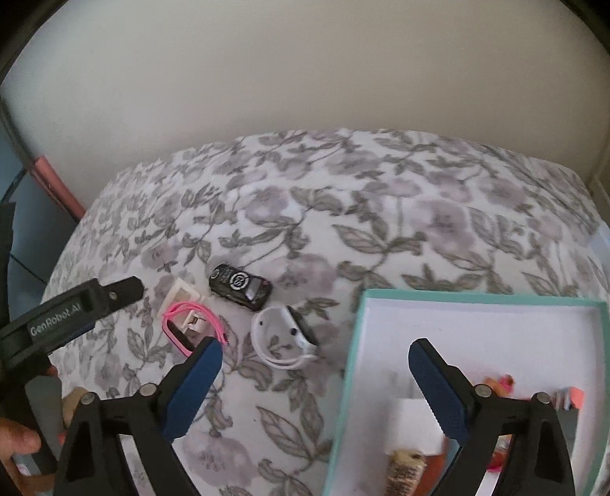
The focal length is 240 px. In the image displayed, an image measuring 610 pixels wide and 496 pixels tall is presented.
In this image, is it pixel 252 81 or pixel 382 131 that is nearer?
pixel 382 131

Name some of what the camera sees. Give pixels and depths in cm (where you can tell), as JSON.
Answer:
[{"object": "black toy car", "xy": [239, 285], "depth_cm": 21.5}, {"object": "plain cream wall", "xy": [309, 69], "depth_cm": 34.3}, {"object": "teal box", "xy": [483, 297], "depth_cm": 15.4}, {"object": "white watch", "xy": [285, 339]}]

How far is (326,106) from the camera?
38.7 cm

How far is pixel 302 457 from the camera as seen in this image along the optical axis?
14.0 cm

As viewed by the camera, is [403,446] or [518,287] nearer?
[403,446]

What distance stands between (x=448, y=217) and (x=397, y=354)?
0.153m

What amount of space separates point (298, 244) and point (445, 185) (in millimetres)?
196

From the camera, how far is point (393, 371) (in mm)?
164

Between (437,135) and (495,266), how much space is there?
245mm

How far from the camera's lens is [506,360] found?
137 millimetres

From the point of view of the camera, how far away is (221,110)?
0.439 meters

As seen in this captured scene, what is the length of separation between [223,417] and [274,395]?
0.180ft

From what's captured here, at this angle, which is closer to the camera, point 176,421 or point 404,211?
point 176,421

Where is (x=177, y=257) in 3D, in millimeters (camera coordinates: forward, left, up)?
(295, 171, -10)

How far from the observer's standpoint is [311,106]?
39.4cm

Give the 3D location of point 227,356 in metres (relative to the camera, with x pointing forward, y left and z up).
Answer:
(0.205, 0.074, -0.100)

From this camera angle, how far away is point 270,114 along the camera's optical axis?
1.398 feet

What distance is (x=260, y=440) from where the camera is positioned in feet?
0.504
